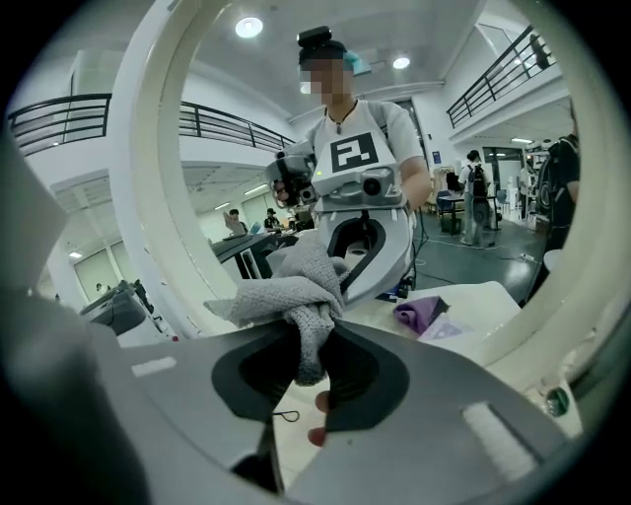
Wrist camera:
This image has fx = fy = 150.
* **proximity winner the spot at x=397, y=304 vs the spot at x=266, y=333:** spot at x=266, y=333
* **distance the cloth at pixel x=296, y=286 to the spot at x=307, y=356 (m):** 0.049
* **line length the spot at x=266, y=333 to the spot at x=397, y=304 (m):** 0.490
